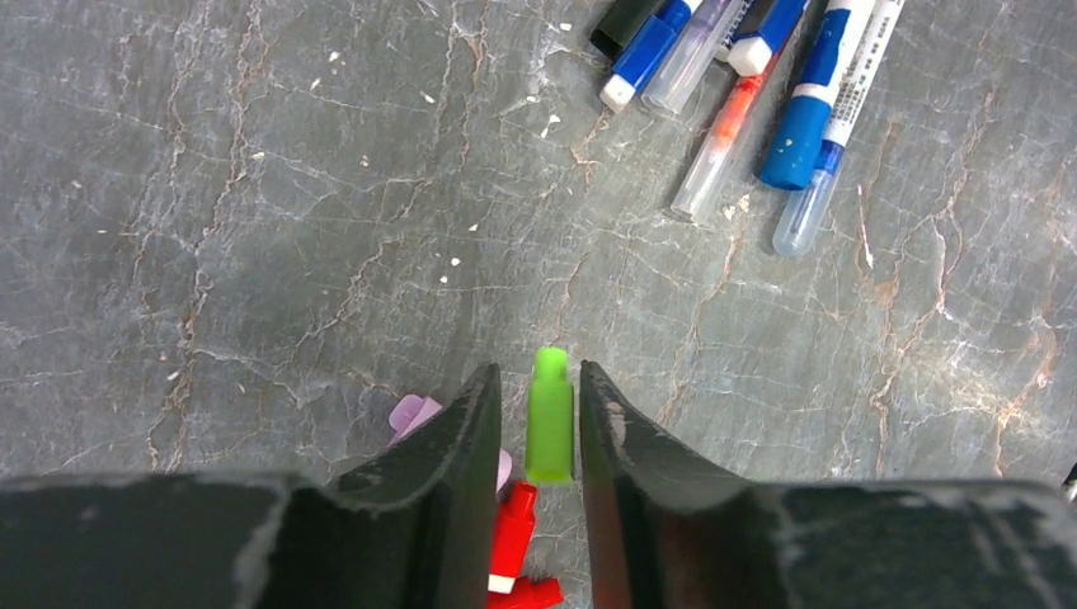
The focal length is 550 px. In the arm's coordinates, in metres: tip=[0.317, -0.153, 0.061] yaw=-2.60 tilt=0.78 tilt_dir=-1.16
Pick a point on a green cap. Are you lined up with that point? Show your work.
Green cap: at (551, 412)
Going straight down, the gripper lands at: (539, 374)
Error right in the picture ≈ 0.001 m
Error up in the picture ≈ -0.005 m
Picture right, in the arm's axes = (cos(yaw), sin(yaw)) = (cos(-2.60), sin(-2.60)) = (-0.857, -0.516)
Picture up, in the arm's axes = (-sin(yaw), cos(yaw)) = (0.516, -0.857)
Move = error right × picture right + error up × picture up = 0.001 × (-0.857, -0.516) + (-0.005) × (0.516, -0.857) = (-0.003, 0.004) m
New position = tip + move = (0.317, -0.153) + (-0.003, 0.004) = (0.314, -0.149) m
Distance to move = √((-0.003)² + 0.004²) = 0.005 m
Lined up (within 0.02 m)? 0.005 < 0.02, so yes
